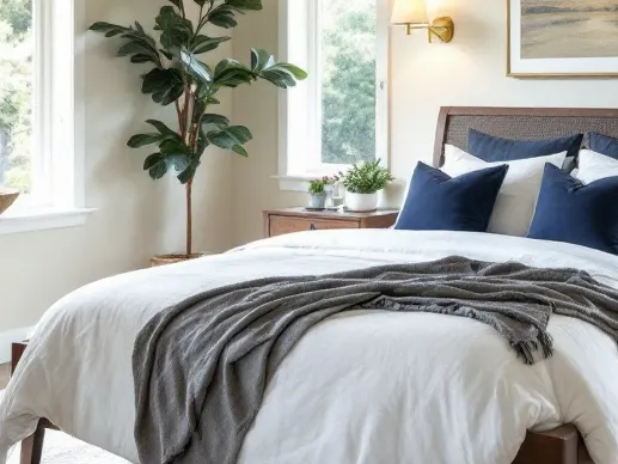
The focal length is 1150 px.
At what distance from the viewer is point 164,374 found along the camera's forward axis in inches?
128

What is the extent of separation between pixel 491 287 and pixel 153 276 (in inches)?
43.0

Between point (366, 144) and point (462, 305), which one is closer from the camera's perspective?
point (462, 305)

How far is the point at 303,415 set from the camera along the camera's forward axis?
117 inches

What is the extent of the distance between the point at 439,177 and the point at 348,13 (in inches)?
66.9

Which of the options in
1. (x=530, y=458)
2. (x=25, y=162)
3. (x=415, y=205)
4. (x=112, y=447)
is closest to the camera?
(x=530, y=458)

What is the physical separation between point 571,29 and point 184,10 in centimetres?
211

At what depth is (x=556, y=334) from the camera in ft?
9.86

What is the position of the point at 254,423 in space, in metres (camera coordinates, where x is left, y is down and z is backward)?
(0.14, 0.50, -3.07)

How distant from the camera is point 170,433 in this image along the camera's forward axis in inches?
126

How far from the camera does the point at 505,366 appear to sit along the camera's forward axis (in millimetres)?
2807

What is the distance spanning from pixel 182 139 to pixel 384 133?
1048 mm

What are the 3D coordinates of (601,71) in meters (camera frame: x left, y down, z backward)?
(-1.34, -0.73, -5.20)

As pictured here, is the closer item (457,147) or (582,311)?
(582,311)

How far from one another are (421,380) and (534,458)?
1.05 feet

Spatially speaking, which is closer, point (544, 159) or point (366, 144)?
point (544, 159)

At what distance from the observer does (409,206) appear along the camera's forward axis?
4749 millimetres

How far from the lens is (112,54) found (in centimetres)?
577

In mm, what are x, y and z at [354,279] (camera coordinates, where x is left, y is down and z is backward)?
(-140, 144, -3569)

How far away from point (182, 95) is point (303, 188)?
86 centimetres

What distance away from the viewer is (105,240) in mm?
5857

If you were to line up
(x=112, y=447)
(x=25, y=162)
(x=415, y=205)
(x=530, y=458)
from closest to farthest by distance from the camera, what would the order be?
(x=530, y=458) → (x=112, y=447) → (x=415, y=205) → (x=25, y=162)

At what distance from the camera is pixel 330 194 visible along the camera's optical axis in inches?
242
